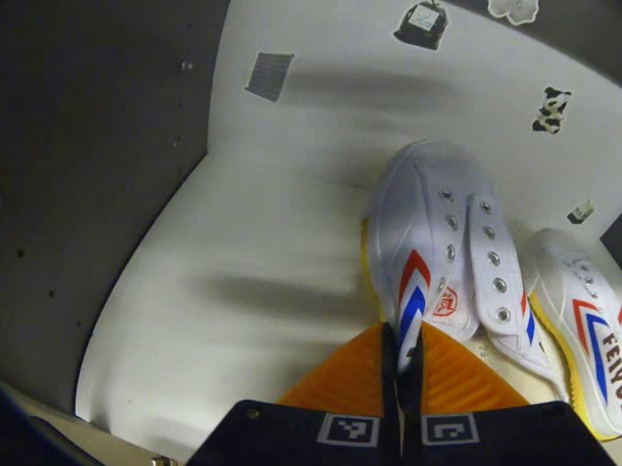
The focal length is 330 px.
Operator: Depth order question: does the point at (208, 378) come after the point at (322, 287) going away from the camera?
Robot: No.
Operator: Give me the range from the camera to the point at (462, 50).
Robot: ~18.5 cm.
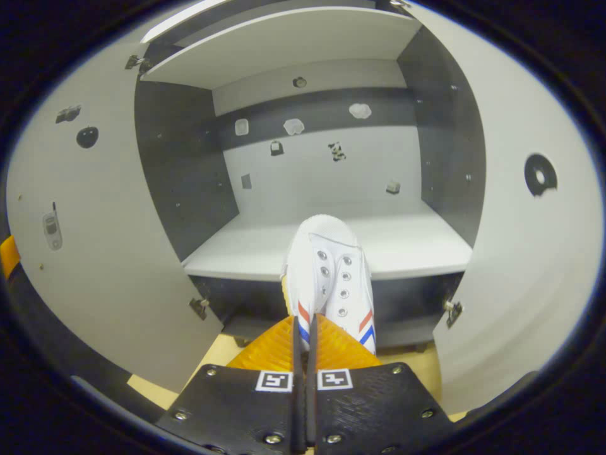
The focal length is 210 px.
Operator: Depth order question: does the shoe cabinet at (235, 253) come after the point at (216, 185) going away from the camera?
Robot: No.
Operator: Give me the range from the camera to the point at (407, 228).
Robot: ~32.3 cm.
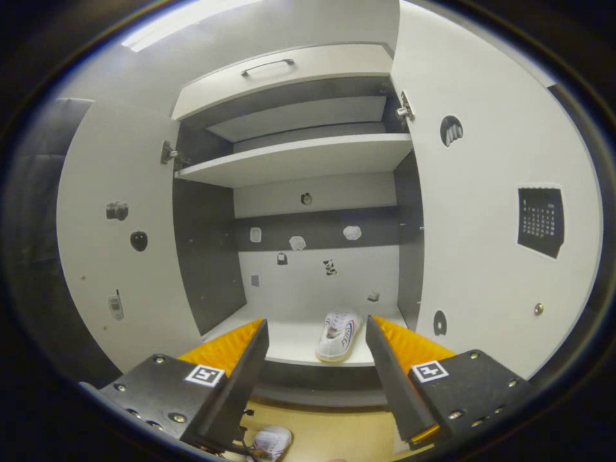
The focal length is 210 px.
Operator: Depth order question: does the cabinet at (301, 160) come after the point at (274, 285) going away from the camera?
Robot: No.
Operator: Give me the range from the camera to the bottom shelf at (282, 336).
Robot: ~42.3 cm.
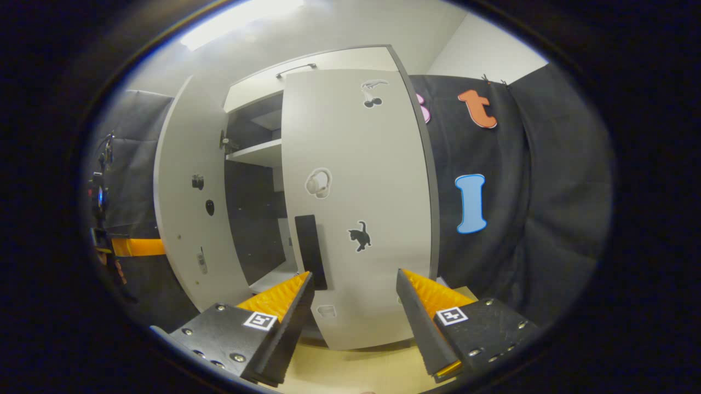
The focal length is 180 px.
Operator: Depth order question: does the point at (443, 243) come after the point at (256, 216) going away from the camera?
Robot: Yes.
Operator: Give me the range from the camera to the point at (373, 188).
Robot: ~30.1 cm.
